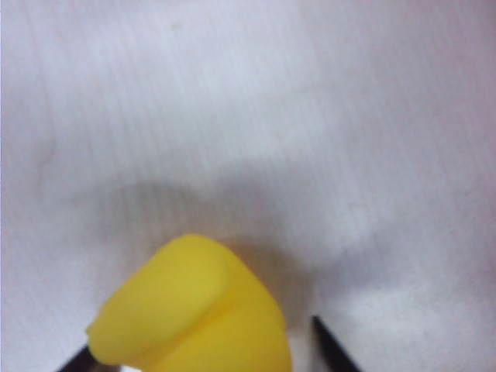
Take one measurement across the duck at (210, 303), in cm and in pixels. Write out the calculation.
Physical size ≈ 4.3 cm
Edges: (105, 303), (276, 303)
Size in pixels = 276 - 105 = 171 px
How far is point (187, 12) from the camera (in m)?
0.101
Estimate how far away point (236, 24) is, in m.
0.101
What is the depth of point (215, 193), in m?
0.106
